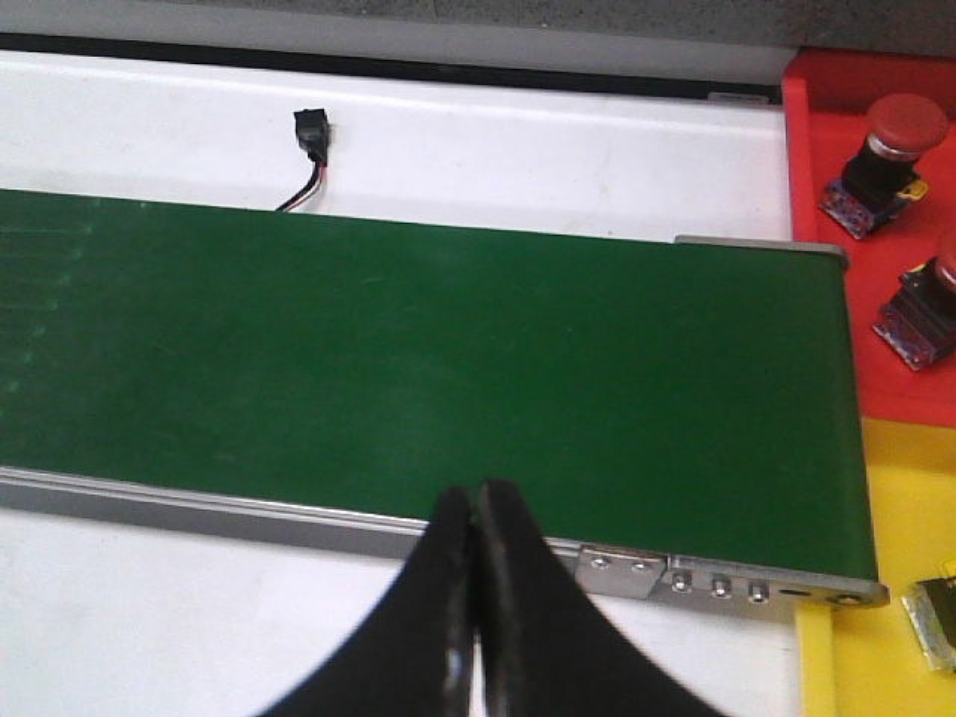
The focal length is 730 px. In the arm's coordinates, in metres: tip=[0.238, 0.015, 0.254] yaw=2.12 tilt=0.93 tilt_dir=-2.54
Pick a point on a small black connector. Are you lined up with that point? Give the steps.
Small black connector: pixel (309, 120)
Where the gripper would land if lowered vertically: (526, 694)
Offset right in the image ~ -0.126 m
Offset up in the image ~ 0.347 m
Image right, in the arm's axes = (cos(yaw), sin(yaw)) = (cos(2.12), sin(2.12)) = (-0.522, 0.853)
Image up, in the arm's axes = (-sin(yaw), cos(yaw)) = (-0.853, -0.522)
Move = offset right * image right + offset up * image up = -0.126 * (-0.522, 0.853) + 0.347 * (-0.853, -0.522) = (-0.230, -0.289) m
Target = tip + move = (0.238, 0.015) + (-0.230, -0.289) = (0.008, -0.274) m
Length of the move = sqrt((-0.230)**2 + (-0.289)**2) = 0.369 m
Lined up (within 0.02 m)? 0.369 >= 0.02, so no
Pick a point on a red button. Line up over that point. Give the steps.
Red button: pixel (907, 123)
Where the gripper would land if lowered vertically: (526, 694)
Offset right in the image ~ 0.200 m
Offset up in the image ~ 0.250 m
Image right, in the arm's axes = (cos(yaw), sin(yaw)) = (cos(2.12), sin(2.12)) = (-0.522, 0.853)
Image up, in the arm's axes = (-sin(yaw), cos(yaw)) = (-0.853, -0.522)
Move = offset right * image right + offset up * image up = 0.200 * (-0.522, 0.853) + 0.250 * (-0.853, -0.522) = (-0.318, 0.040) m
Target = tip + move = (0.238, 0.015) + (-0.318, 0.040) = (-0.080, 0.055) m
Length of the move = sqrt((-0.318)**2 + 0.040**2) = 0.321 m
Lined up to begin with (within 0.02 m)? 0.321 >= 0.02, so no
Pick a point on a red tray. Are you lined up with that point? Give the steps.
Red tray: pixel (831, 85)
Where the gripper would land if lowered vertically: (526, 694)
Offset right in the image ~ 0.202 m
Offset up in the image ~ 0.340 m
Image right, in the arm's axes = (cos(yaw), sin(yaw)) = (cos(2.12), sin(2.12)) = (-0.522, 0.853)
Image up, in the arm's axes = (-sin(yaw), cos(yaw)) = (-0.853, -0.522)
Move = offset right * image right + offset up * image up = 0.202 * (-0.522, 0.853) + 0.340 * (-0.853, -0.522) = (-0.395, -0.005) m
Target = tip + move = (0.238, 0.015) + (-0.395, -0.005) = (-0.157, 0.010) m
Length of the move = sqrt((-0.395)**2 + (-0.005)**2) = 0.395 m
Lined up (within 0.02 m)? 0.395 >= 0.02, so no
